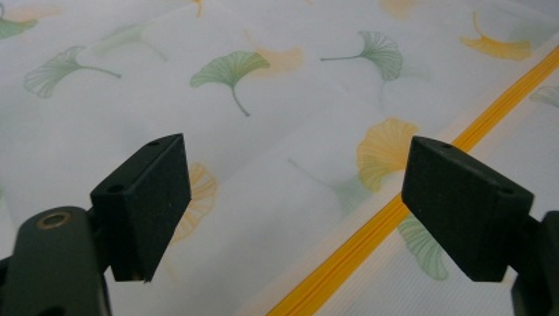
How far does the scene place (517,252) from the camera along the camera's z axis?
0.236ft

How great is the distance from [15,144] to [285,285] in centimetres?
17.6

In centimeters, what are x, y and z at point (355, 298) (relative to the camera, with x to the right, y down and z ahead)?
(3.4, 6.3, 13.1)

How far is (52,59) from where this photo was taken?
0.701 feet

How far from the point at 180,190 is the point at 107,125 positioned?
4.68 inches

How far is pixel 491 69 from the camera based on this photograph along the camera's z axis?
0.215 meters

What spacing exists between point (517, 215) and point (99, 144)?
19.5cm

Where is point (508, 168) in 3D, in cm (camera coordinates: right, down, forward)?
(13.1, 0.6, 16.9)

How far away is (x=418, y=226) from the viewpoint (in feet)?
0.490

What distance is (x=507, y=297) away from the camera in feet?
0.432

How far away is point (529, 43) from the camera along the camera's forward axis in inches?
9.17

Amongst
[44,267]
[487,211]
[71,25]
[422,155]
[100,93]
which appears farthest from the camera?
[71,25]

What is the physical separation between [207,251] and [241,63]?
0.135 metres

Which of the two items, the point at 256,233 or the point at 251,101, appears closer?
the point at 256,233

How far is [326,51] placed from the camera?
8.77 inches

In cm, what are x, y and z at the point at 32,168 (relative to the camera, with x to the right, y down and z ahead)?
(-13.9, 0.6, 16.4)

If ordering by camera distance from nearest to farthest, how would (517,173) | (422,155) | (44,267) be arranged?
(44,267)
(422,155)
(517,173)

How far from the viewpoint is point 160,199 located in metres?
0.082

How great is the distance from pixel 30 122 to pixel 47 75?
0.139 feet

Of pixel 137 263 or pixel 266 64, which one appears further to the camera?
pixel 266 64

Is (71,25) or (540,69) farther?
(71,25)

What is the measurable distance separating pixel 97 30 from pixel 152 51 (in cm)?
5.5

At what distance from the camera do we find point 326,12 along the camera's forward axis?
0.251 metres
